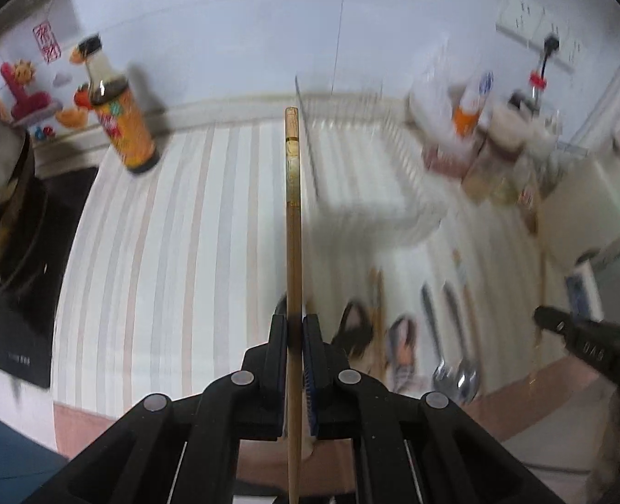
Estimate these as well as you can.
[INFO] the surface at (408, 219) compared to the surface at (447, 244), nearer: The surface at (408, 219).
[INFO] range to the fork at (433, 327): 323 mm.
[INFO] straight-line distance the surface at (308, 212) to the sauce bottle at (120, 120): 298 mm.
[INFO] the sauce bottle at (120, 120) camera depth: 292 mm.
